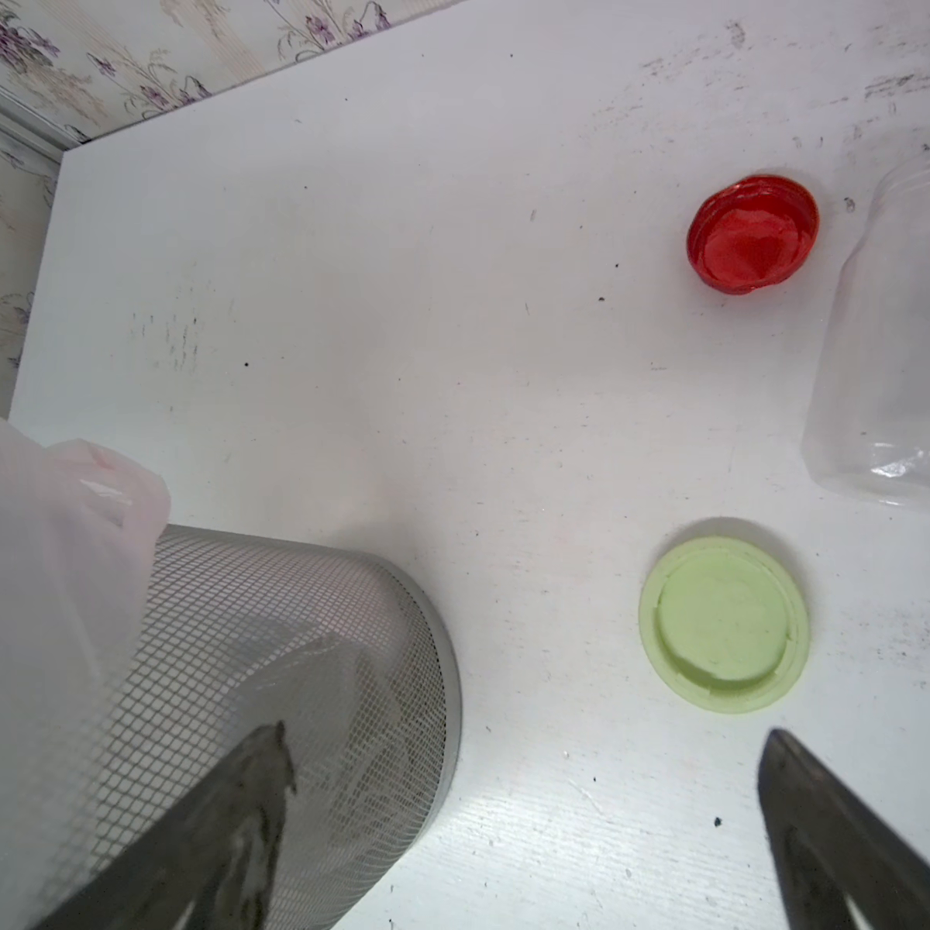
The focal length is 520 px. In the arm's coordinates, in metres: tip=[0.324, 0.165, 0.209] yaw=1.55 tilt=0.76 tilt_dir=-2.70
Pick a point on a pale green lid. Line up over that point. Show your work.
Pale green lid: at (723, 625)
Going straight down, the gripper lands at: (667, 644)
Error right in the image ≈ 0.028 m
Error up in the image ≈ 0.010 m
Image right, in the arm's axes = (cos(yaw), sin(yaw)) = (cos(1.55), sin(1.55)) = (0.021, 1.000)
Image up, in the arm's axes = (-sin(yaw), cos(yaw)) = (-1.000, 0.021)
Move = error right * image right + error up * image up = 0.028 * (0.021, 1.000) + 0.010 * (-1.000, 0.021) = (-0.009, 0.028) m
Target = tip + move = (0.324, 0.165) + (-0.009, 0.028) = (0.315, 0.193) m
Length of the move = sqrt((-0.009)^2 + 0.028^2) = 0.029 m
Lined up before the move (within 0.02 m)? 0.029 >= 0.02, so no
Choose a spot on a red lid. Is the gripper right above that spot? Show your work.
Red lid: at (754, 233)
Going straight down, the gripper lands at: (667, 644)
Error right in the image ≈ 0.057 m
Error up in the image ≈ 0.207 m
Image right, in the arm's axes = (cos(yaw), sin(yaw)) = (cos(1.55), sin(1.55)) = (0.021, 1.000)
Image up, in the arm's axes = (-sin(yaw), cos(yaw)) = (-1.000, 0.021)
Move = error right * image right + error up * image up = 0.057 * (0.021, 1.000) + 0.207 * (-1.000, 0.021) = (-0.206, 0.061) m
Target = tip + move = (0.324, 0.165) + (-0.206, 0.061) = (0.118, 0.226) m
Length of the move = sqrt((-0.206)^2 + 0.061^2) = 0.215 m
Lined up (within 0.02 m)? 0.215 >= 0.02, so no
